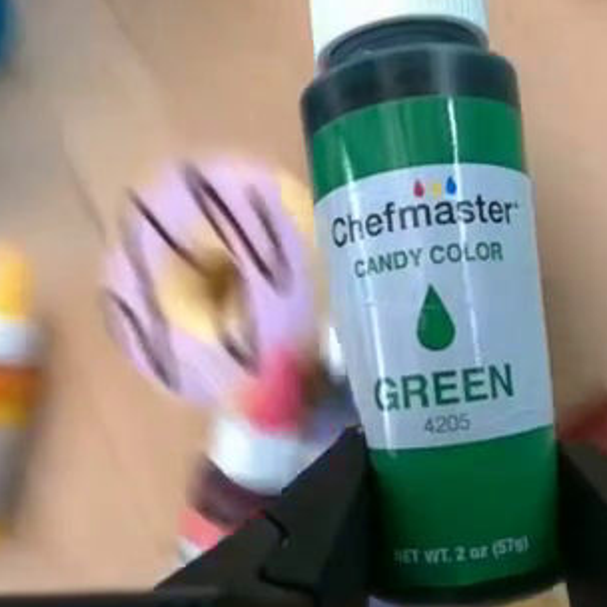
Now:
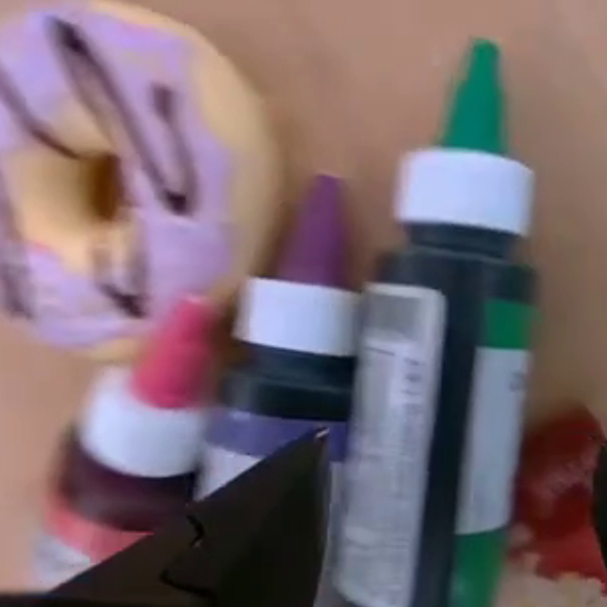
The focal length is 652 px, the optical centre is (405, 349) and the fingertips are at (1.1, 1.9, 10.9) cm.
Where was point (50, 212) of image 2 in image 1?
[186, 304]
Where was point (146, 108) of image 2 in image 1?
[249, 212]
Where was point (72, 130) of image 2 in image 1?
[201, 245]
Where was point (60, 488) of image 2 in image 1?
[196, 503]
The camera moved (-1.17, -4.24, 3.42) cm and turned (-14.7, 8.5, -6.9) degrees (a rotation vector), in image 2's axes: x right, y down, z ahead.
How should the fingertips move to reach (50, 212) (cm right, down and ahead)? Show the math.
In image 1: (186, 304)
Lens distortion: small
Corrected for the turn = (186, 304) rotated by (14.7, -8.5, 6.9) degrees = (73, 83)
Parallax in y = 83 - 212 = -129 px
Pixels from centre = 83 - 349 = -266 px
Depth = (focal length * move down - pixels from centre * move ahead) / parallax = (652 * (-4.24) - (-266) * 3.42) / (-129) = (-2764.48 - (-909.72)) / (-129) = -1854.76 / (-129) = 14.4 cm
Right of the camera = (x - centre x) * depth / focal length = (50 - 405) * 14.4 / 652 = -7.8 cm
Down from the camera = (y - centre y) * depth / focal length = (212 - 349) * 14.4 / 652 = -3.0 cm
Offset = (right, down, depth) - fingertips = (-7.8, -3.0, 14.4) - (1.1, 1.9, 10.9) = (-8.9, -4.9, 3.5) cm
If I closed now, would that point be between the fingertips? no
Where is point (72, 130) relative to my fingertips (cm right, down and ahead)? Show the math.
In image 1: (201, 245)
Lens distortion: small
Corrected for the turn = (201, 245) rotated by (14.7, -8.5, 6.9) degrees = (92, 14)
Parallax in y = 14 - 130 = -116 px
Pixels from centre = 14 - 349 = -335 px
Depth = (focal length * move down - pixels from centre * move ahead) / parallax = (652 * (-4.24) - (-335) * 3.42) / (-116) = (-2764.48 - (-1145.7)) / (-116) = -1618.78 / (-116) = 14.0 cm
Right of the camera = (x - centre x) * depth / focal length = (72 - 405) * 14.0 / 652 = -7.2 cm
Down from the camera = (y - centre y) * depth / focal length = (130 - 349) * 14.0 / 652 = -4.7 cm
Offset = (right, down, depth) - fingertips = (-7.2, -4.7, 14.0) - (1.1, 1.9, 10.9) = (-8.3, -6.6, 3.1) cm
If I closed now, would that point be between the fingertips? no
